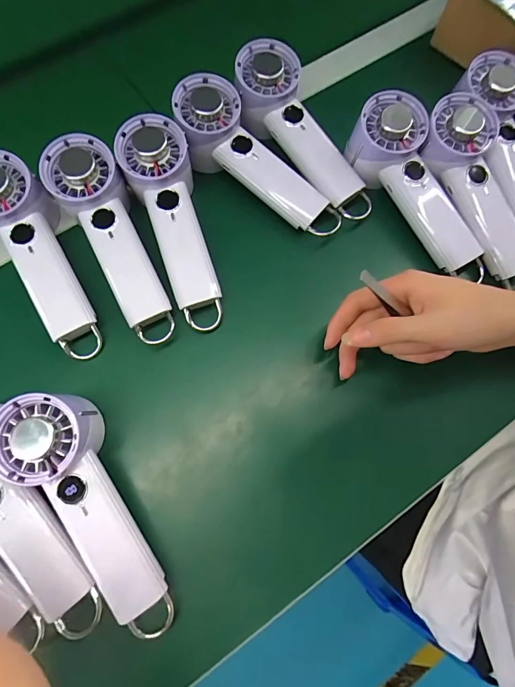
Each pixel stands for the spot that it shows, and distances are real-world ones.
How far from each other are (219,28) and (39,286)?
436 millimetres

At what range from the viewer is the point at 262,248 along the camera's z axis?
0.377m

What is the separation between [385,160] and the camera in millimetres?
353

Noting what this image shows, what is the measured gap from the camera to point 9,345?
333mm

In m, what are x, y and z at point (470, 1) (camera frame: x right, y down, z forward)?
(0.274, -0.440, 0.482)

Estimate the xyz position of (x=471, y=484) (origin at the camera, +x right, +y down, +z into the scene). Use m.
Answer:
(0.226, 0.149, 0.395)

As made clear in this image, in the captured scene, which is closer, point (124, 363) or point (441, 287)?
point (441, 287)

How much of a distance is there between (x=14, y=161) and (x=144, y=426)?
10.35 inches

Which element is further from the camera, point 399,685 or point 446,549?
point 399,685

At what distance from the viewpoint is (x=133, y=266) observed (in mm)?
335

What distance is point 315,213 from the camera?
0.368m

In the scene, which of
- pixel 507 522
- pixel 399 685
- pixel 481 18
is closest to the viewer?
pixel 507 522

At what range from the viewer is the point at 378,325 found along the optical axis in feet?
0.921

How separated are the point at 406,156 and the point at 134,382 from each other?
32.9 cm

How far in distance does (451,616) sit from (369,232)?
15.41 inches

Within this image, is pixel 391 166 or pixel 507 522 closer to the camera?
pixel 507 522

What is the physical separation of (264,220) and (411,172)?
14.5 centimetres

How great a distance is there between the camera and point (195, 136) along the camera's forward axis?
0.345 metres

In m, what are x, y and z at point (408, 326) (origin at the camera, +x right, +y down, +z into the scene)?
(0.111, -0.013, 0.274)

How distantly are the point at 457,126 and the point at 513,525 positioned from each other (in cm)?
35.5

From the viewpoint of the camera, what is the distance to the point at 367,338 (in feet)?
0.932

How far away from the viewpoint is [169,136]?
13.34 inches

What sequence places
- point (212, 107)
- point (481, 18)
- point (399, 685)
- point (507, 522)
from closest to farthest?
point (507, 522) → point (212, 107) → point (481, 18) → point (399, 685)
